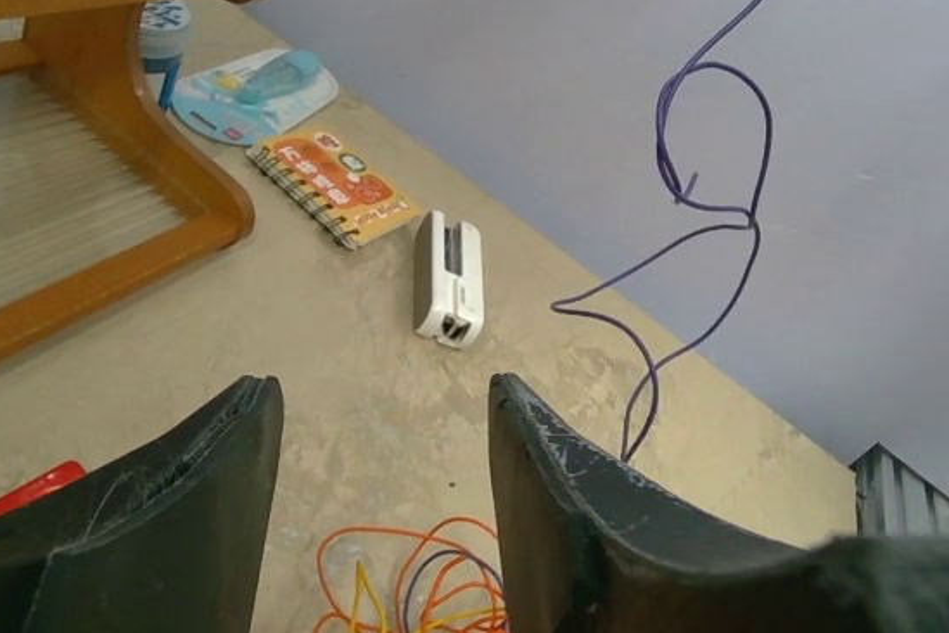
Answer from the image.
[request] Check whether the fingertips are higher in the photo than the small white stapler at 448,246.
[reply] no
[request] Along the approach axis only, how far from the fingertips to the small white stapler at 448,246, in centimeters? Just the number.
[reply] 26.9
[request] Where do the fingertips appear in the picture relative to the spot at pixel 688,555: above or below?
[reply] above
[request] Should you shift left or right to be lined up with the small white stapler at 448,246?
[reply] right
